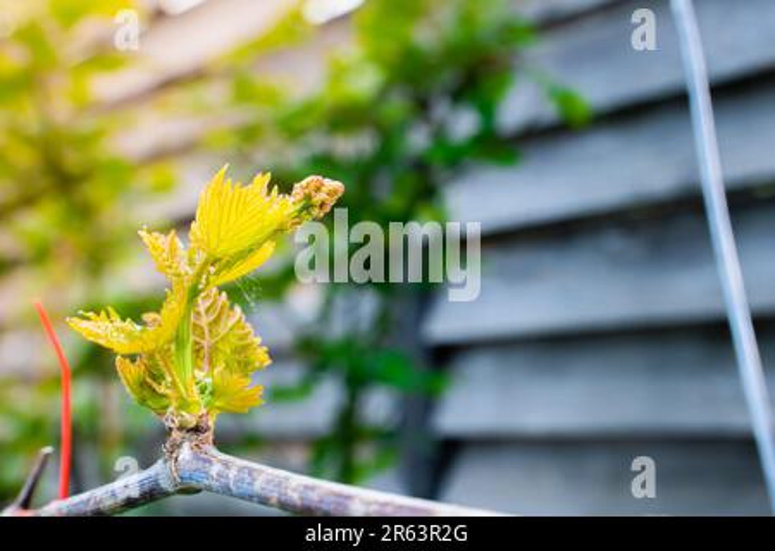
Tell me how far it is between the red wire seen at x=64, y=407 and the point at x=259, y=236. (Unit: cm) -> ~7.6 cm
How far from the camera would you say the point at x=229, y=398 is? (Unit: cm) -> ~32.6 cm
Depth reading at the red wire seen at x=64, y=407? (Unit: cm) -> ~33.8 cm
